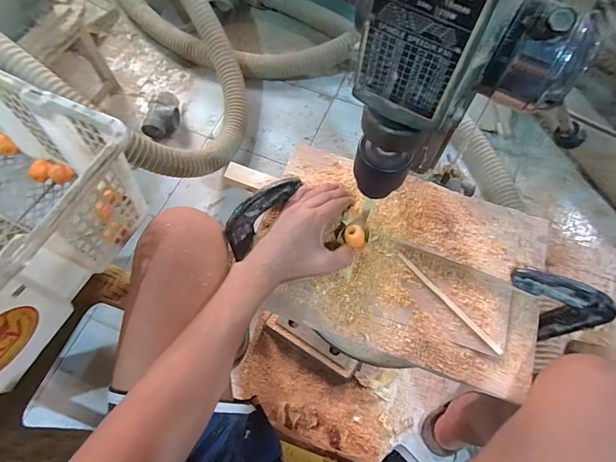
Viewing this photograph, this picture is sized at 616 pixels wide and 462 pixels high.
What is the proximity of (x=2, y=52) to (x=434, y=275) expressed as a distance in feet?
2.861

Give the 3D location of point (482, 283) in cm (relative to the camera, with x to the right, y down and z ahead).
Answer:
(21.8, 6.6, 47.0)

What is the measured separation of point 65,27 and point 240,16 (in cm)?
57.1

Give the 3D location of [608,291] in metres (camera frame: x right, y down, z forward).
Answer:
(0.768, 0.154, 0.959)

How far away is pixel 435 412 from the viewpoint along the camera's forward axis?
0.825 metres

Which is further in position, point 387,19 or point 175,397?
point 175,397

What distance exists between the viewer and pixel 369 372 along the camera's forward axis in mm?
873

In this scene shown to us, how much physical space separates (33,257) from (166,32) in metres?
1.134

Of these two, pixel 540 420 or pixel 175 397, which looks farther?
pixel 540 420

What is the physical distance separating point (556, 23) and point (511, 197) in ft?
2.977

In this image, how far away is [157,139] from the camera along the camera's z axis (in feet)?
3.599

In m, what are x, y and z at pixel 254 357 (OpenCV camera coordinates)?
(-0.126, 0.299, 0.884)

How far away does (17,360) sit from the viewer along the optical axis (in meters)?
0.410

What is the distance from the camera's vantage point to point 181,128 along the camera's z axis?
114.9 cm

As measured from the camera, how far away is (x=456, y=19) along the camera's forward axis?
0.605 ft

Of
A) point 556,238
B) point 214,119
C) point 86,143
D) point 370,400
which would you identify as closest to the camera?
point 86,143

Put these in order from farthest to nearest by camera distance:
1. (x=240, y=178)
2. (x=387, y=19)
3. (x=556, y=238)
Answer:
(x=556, y=238) > (x=240, y=178) > (x=387, y=19)

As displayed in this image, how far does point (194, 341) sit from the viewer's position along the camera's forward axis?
0.368 meters

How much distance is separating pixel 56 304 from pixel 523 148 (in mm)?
1231

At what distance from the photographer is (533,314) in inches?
18.06

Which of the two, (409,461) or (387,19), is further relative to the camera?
(409,461)

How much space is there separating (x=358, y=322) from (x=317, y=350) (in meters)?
0.431

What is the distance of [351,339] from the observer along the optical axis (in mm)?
445
